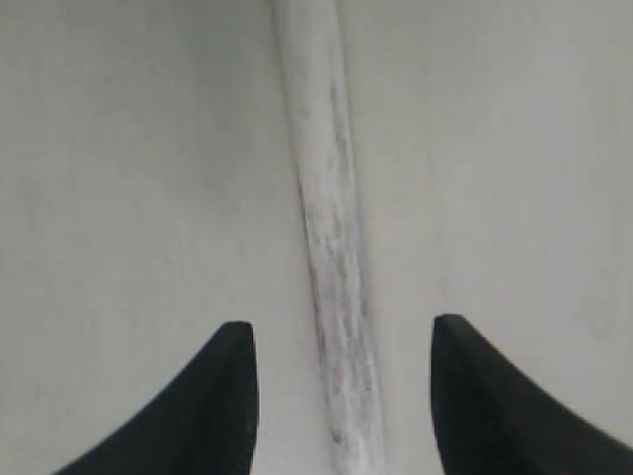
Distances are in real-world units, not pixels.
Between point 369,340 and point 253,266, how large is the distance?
0.126 ft

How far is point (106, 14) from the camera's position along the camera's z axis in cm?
13.3

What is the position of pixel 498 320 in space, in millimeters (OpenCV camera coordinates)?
(52, 24, 172)

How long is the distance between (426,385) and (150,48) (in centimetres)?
11.5

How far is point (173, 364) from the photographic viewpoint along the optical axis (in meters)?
0.156

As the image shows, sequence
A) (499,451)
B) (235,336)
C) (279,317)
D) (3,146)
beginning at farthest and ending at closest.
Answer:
1. (279,317)
2. (3,146)
3. (235,336)
4. (499,451)

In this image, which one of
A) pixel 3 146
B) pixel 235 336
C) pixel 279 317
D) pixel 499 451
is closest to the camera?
pixel 499 451

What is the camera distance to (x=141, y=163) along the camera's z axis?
0.142 meters

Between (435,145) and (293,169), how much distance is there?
1.49 inches

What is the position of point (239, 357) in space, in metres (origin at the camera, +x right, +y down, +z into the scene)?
(-0.013, 0.020, 0.103)

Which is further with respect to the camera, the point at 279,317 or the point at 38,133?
the point at 279,317

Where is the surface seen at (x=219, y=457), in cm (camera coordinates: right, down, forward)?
(-1.4, 3.2, 9.1)

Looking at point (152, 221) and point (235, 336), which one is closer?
point (235, 336)

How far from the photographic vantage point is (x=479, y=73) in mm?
153

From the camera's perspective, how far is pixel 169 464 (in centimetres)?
7.3

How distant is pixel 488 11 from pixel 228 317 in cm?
10.2

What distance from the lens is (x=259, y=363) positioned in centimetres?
16.1

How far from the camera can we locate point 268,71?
0.467 feet

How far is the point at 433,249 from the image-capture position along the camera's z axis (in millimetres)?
162

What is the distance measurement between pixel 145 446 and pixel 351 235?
0.088 metres

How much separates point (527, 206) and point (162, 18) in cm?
10.6

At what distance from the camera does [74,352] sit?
0.151m

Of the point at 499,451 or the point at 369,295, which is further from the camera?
the point at 369,295
